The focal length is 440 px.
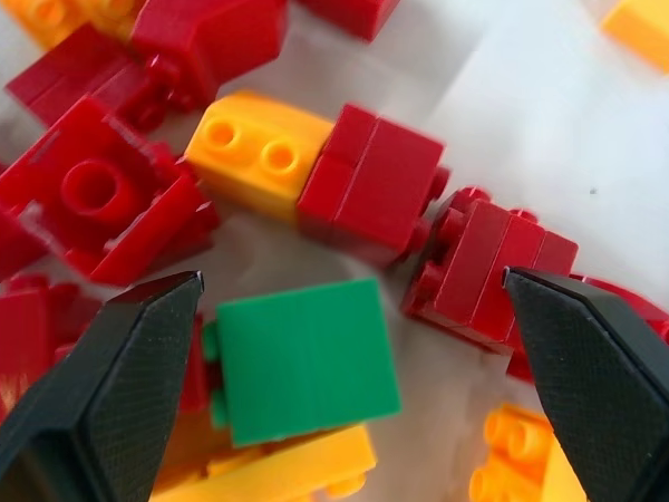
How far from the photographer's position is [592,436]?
7.3 centimetres

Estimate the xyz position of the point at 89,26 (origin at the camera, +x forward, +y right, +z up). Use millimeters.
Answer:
(112, -63, 58)

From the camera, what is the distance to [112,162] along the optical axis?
99 millimetres

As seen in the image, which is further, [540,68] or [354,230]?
[540,68]

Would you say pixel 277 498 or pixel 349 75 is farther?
pixel 349 75

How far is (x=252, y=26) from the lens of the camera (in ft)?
0.367

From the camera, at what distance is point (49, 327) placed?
0.310 ft

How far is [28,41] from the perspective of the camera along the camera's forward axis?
0.124m

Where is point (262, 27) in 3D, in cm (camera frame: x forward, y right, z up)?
(11.4, -1.9, 5.9)

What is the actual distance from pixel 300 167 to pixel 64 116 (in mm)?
51

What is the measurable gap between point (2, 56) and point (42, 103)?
0.105 ft

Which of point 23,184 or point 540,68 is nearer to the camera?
point 23,184

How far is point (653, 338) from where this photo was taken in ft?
0.224

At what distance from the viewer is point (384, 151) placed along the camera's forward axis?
0.103 meters

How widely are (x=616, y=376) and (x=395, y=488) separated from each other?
7.3cm

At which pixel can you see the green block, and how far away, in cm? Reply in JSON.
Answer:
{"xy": [301, 360], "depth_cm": 9.6}

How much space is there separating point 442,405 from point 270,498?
0.053m

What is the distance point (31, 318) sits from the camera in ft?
0.306
